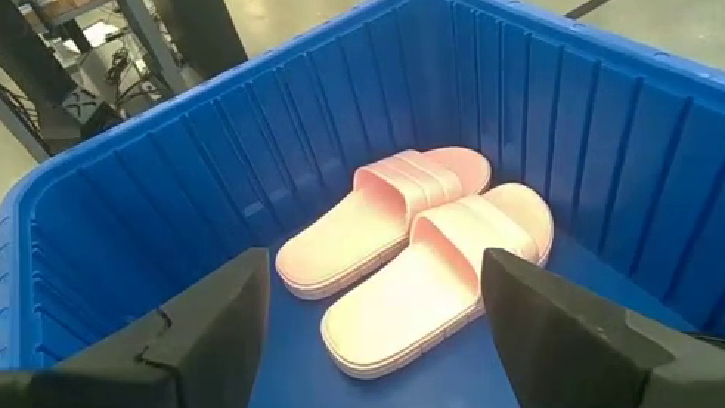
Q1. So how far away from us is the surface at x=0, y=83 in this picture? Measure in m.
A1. 1.56

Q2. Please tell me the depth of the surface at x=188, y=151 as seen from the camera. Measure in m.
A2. 0.44

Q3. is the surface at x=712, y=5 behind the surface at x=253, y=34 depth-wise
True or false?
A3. false

